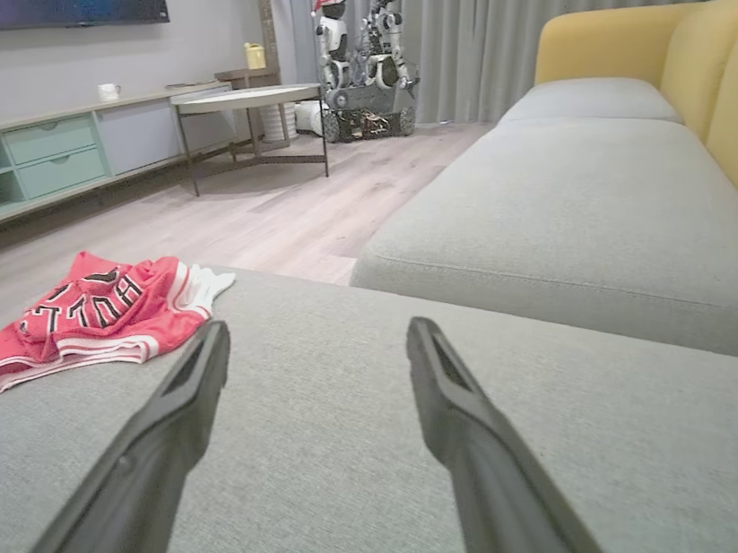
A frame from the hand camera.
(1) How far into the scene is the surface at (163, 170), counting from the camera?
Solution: Looks like 2.865 metres.
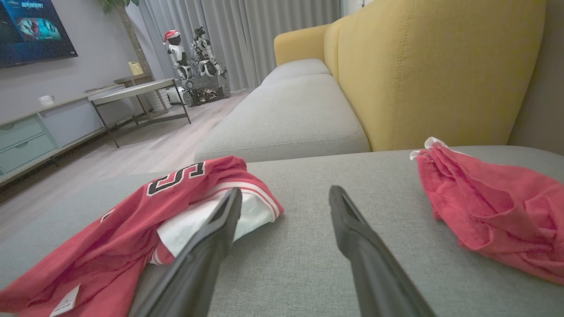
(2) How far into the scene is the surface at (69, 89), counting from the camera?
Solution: Looks like 2.200 metres.
